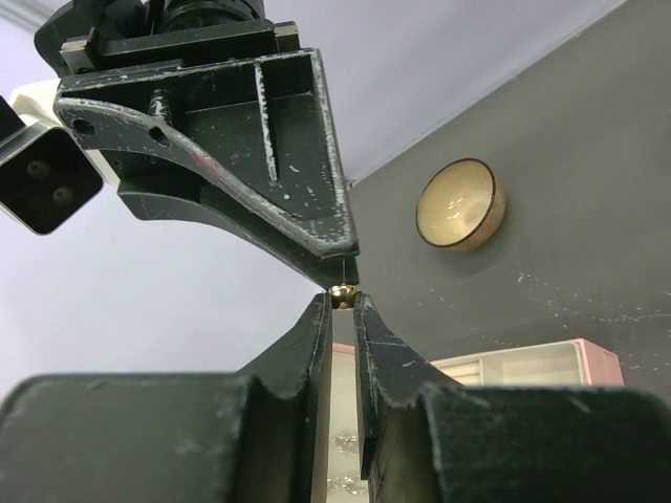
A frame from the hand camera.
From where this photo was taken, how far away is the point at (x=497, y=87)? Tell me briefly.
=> 66 centimetres from the camera.
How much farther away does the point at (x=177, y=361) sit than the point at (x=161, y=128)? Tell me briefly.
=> Close to 48 centimetres.
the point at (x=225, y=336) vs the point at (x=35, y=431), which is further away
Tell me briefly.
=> The point at (x=225, y=336) is further away.
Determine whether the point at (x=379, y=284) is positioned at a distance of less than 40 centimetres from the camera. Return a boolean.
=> False
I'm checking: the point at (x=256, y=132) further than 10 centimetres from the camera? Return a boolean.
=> True
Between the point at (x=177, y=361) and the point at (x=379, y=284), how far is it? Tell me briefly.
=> ~35 centimetres
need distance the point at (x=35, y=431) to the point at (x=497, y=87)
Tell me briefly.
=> 74 centimetres or so.
